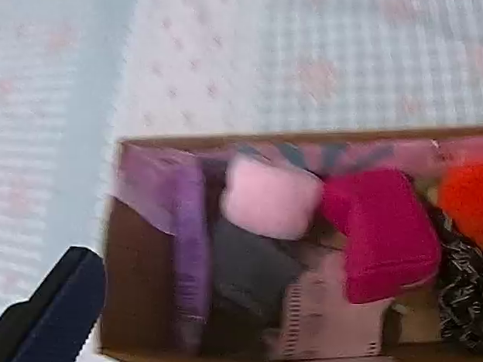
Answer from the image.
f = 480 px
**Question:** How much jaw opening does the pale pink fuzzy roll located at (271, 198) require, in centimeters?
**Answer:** 6.8 cm.

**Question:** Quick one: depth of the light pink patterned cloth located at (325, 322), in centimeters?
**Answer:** 29.8 cm.

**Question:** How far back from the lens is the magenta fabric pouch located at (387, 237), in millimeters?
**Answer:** 290 mm.

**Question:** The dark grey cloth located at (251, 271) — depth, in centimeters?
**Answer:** 32.0 cm.

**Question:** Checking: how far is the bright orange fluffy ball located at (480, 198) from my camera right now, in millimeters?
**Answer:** 316 mm.

